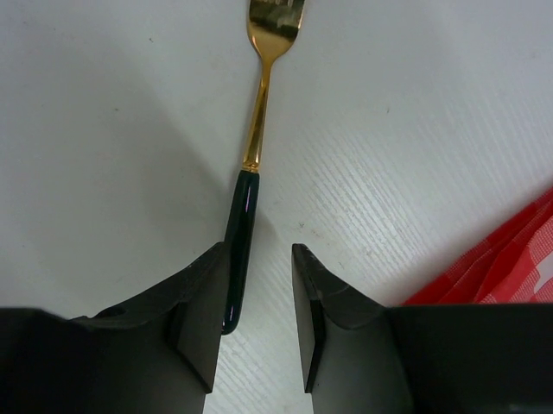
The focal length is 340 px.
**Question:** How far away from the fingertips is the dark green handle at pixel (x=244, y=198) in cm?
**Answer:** 2.7 cm.

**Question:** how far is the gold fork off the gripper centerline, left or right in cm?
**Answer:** Right 0.4 cm.

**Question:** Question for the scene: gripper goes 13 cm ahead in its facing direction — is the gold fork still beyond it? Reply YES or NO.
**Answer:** NO.

